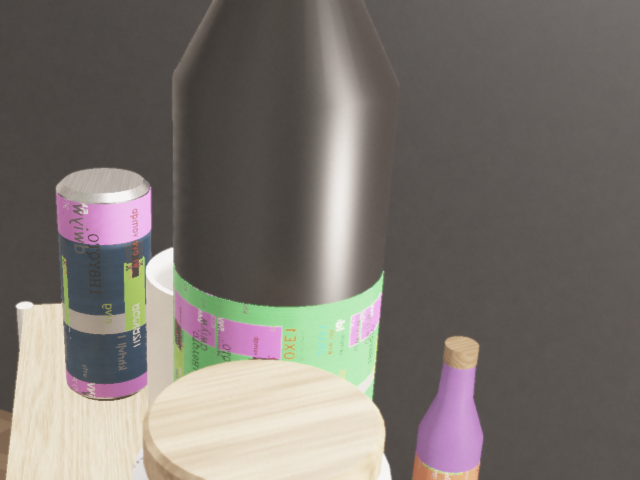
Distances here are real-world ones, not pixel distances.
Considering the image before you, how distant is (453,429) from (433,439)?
21mm

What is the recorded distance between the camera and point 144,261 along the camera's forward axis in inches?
21.44

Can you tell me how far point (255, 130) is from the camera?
32.6 centimetres

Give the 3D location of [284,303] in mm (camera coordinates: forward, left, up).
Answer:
(350, 13, -24)

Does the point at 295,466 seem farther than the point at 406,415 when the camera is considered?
No

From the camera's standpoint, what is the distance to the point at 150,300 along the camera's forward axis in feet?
1.590

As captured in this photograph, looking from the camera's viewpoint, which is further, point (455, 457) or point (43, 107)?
point (43, 107)

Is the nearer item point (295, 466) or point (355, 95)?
point (295, 466)

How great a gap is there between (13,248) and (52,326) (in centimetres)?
78.3

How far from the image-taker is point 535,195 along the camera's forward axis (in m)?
1.035

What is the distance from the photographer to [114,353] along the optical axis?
1.806ft

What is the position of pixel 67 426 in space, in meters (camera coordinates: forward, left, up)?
(0.539, 0.146, -0.108)

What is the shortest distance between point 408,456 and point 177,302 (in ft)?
2.940

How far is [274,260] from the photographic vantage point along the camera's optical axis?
34.3 cm

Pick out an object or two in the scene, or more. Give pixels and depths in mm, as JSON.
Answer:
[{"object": "can", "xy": [104, 280], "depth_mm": 531}]

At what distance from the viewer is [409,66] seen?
41.12 inches

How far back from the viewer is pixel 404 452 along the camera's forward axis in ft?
4.002

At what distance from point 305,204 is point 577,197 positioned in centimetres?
73.9
